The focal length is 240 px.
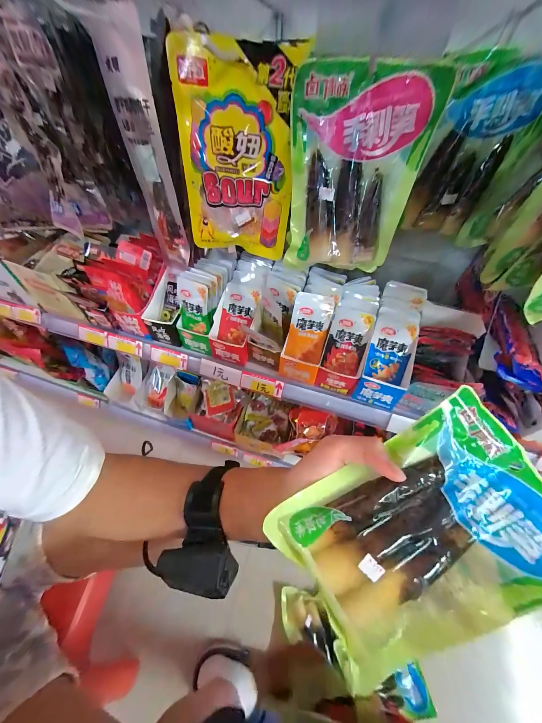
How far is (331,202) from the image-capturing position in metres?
0.30

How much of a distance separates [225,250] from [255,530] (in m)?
0.43

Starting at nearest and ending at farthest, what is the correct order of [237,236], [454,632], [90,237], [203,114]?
[454,632] → [203,114] → [237,236] → [90,237]

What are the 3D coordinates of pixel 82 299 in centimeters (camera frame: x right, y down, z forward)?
(-37.3, -12.2, 47.9)

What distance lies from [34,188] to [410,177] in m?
0.60

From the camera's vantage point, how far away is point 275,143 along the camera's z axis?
0.29 metres

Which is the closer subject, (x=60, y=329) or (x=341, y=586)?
(x=341, y=586)

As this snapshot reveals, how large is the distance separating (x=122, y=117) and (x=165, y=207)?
0.350 feet

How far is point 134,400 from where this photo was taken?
2.522 ft

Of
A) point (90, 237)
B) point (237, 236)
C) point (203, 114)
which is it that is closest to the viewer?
point (203, 114)

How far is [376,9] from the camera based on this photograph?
0.914 feet

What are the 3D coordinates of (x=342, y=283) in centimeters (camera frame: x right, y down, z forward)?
(12.5, -13.7, 42.5)

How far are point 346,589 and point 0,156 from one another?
2.473 feet

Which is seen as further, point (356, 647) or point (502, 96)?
point (502, 96)

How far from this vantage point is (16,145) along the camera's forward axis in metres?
0.39

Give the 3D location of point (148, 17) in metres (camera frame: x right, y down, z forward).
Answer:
(-0.159, -0.447, 0.315)

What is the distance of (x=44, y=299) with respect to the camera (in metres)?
0.53

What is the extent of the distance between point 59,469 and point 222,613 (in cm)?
70.5

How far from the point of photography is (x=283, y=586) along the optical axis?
662mm

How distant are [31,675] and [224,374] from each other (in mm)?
444

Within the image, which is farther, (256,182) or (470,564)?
(256,182)

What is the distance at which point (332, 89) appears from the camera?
0.832 feet

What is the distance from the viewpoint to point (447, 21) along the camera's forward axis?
0.26m
